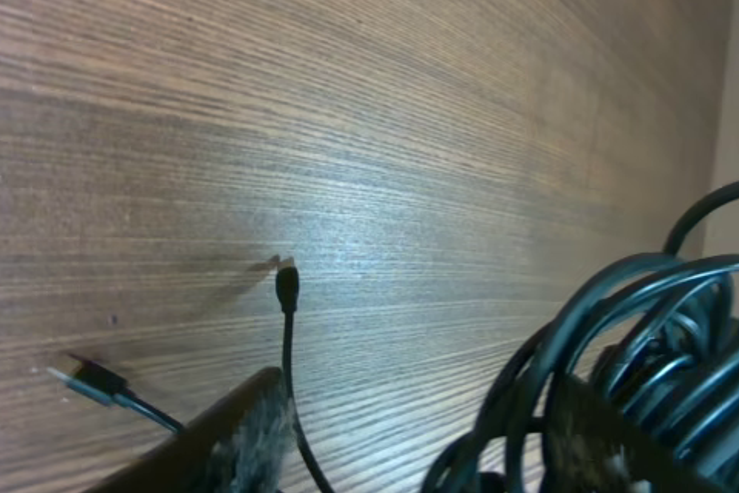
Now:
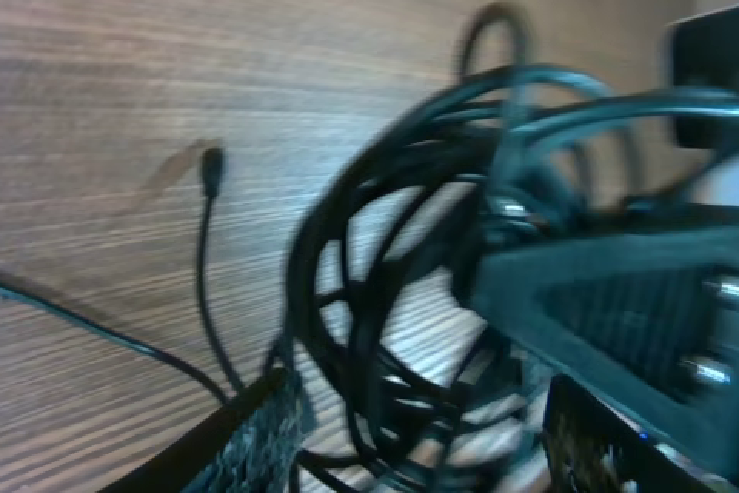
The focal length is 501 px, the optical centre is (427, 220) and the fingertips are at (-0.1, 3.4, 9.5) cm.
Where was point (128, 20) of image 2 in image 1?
[260, 94]
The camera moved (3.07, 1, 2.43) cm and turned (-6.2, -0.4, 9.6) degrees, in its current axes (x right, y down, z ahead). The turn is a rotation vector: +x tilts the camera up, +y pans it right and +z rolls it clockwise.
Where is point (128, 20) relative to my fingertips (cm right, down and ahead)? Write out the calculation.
Same point in image 1: (260, 94)
Lens distortion: small
Without the rotation = (260, 94) rotated by (6.2, 0.4, -9.6) degrees = (235, 66)
Shift in x = 235 − 128 = 107 px
Pixels from centre = 235 − 427 = -192 px
Depth = (focal length × move right − pixels from centre × move ahead) / shift = (501 × 3.07 − (-192) × 2.43) / 107 = (1538.07 − (-466.56)) / 107 = 2004.63 / 107 = 18.7 cm
Right of the camera ≈ -11.3 cm
Down from the camera ≈ -7.6 cm
From the fingertips = (right, down, depth) − fingertips = (-11.3, -7.6, 18.7) − (-0.1, 3.4, 9.5) = (-11.2, -11.0, 9.2) cm
Would closing now pinch that exact spot? no
